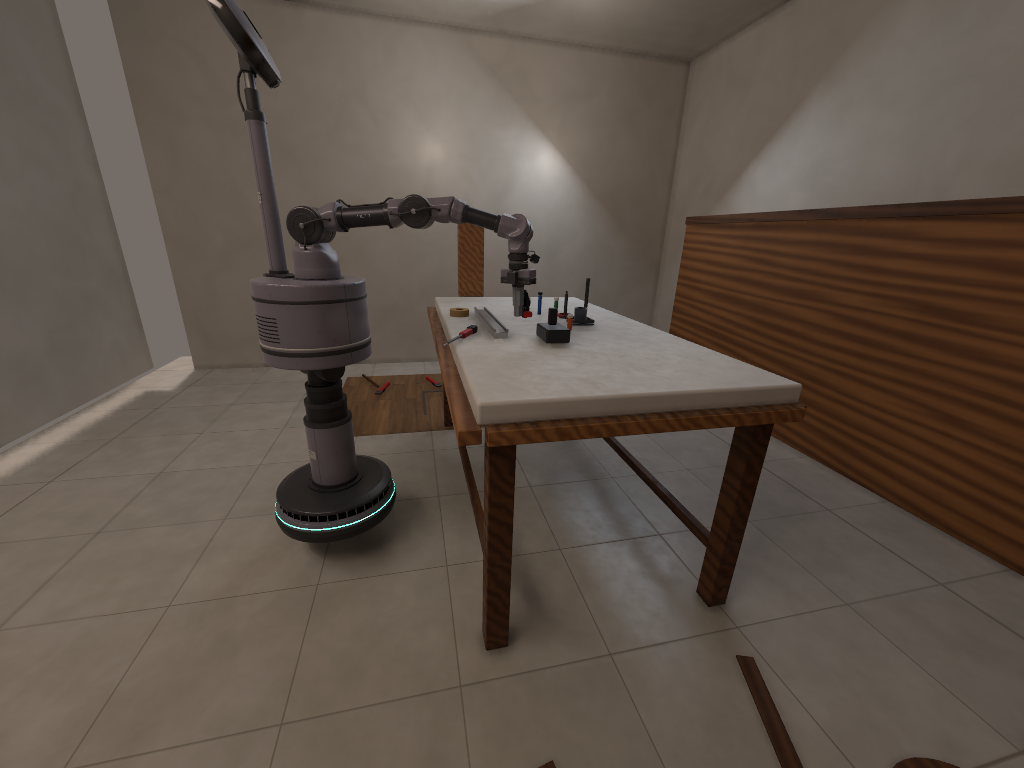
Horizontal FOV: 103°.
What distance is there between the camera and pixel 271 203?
1.300m

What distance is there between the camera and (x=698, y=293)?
3317 millimetres

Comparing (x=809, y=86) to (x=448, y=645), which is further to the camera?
(x=809, y=86)

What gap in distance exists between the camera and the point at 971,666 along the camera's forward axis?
1237 millimetres

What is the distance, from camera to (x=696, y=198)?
366.7 centimetres

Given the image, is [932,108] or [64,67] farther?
[64,67]

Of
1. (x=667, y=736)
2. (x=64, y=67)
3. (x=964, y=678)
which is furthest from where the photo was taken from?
(x=64, y=67)

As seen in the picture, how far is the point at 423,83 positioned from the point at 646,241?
2.423m

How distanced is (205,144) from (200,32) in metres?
0.703

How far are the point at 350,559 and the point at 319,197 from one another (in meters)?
2.993

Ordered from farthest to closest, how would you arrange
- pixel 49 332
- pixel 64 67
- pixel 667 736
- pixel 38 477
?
pixel 64 67, pixel 49 332, pixel 38 477, pixel 667 736

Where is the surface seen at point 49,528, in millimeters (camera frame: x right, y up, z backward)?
(-1871, -585, -1662)

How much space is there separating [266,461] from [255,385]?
4.401 feet

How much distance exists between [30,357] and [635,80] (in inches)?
189.58

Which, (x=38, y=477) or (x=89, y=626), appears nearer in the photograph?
(x=89, y=626)

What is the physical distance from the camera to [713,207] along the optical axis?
3.468m

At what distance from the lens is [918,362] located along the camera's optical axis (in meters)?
1.888

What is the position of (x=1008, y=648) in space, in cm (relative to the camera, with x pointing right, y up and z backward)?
(156.8, -83.5, -129.8)

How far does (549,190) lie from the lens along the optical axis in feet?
12.301

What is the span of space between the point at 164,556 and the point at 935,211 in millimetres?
3454

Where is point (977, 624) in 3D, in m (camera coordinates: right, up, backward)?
(1.561, -0.807, -1.378)

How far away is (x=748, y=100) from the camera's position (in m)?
3.066

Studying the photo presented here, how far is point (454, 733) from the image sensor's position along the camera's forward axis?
40.36 inches
